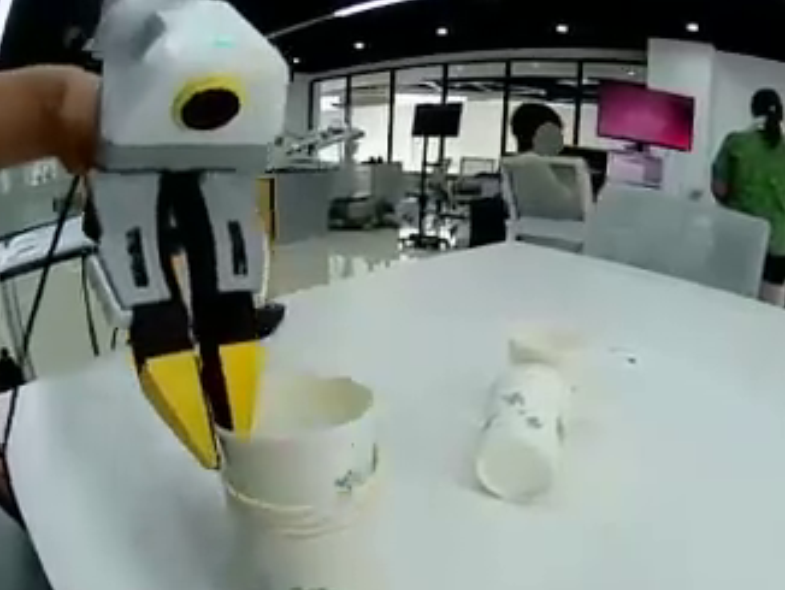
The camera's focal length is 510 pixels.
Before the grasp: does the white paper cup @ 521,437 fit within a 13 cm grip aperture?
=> yes
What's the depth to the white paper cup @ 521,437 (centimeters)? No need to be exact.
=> About 33 cm.
